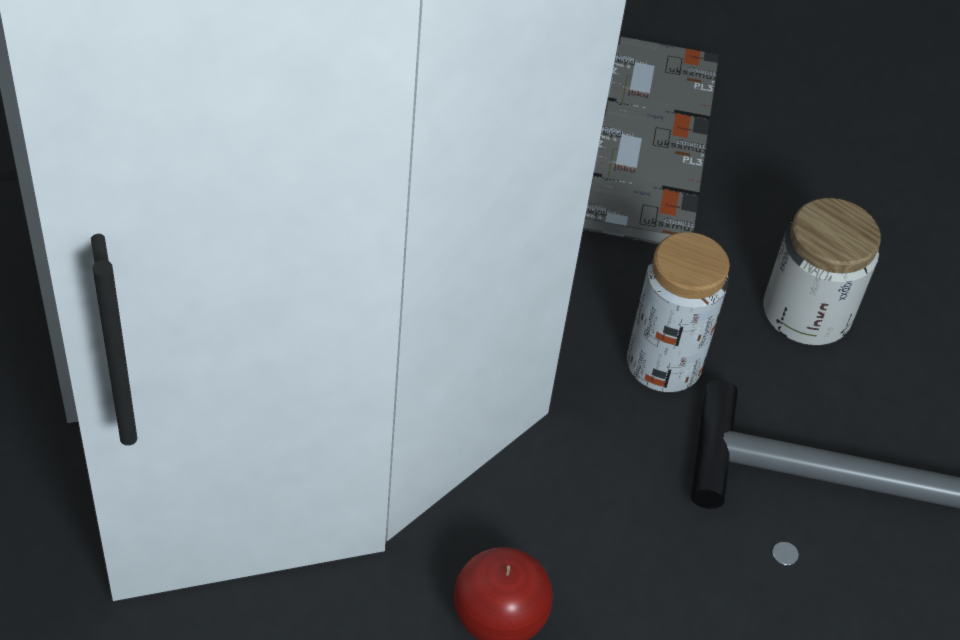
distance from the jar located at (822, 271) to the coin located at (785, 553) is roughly 0.23 metres
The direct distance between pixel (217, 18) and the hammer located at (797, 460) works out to 0.70 metres.
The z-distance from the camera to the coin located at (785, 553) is 1.34 metres.
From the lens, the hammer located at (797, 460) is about 1.37 metres away.
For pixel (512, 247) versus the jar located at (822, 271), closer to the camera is pixel (512, 247).
